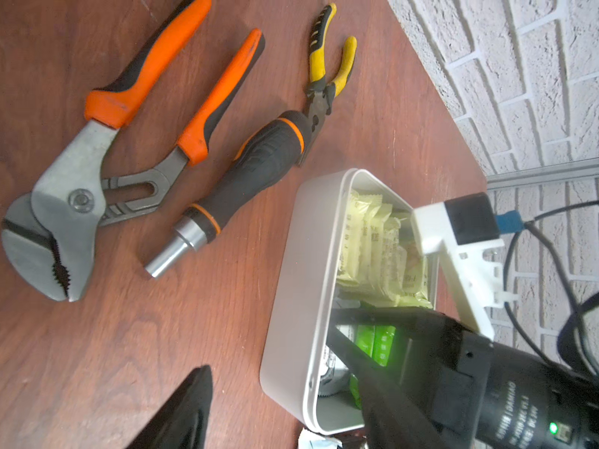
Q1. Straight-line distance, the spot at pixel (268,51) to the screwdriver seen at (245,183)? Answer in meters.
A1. 0.12 m.

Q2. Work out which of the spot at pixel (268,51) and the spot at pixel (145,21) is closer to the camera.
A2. The spot at pixel (145,21).

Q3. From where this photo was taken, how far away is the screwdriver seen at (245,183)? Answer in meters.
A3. 0.17 m.

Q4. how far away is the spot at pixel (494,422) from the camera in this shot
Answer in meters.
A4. 0.14 m.

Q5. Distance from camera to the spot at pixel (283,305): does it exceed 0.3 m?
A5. No.

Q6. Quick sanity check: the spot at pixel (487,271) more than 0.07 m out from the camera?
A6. Yes.

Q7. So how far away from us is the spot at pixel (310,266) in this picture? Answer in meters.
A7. 0.19 m.

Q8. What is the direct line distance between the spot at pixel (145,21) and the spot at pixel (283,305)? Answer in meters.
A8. 0.20 m.

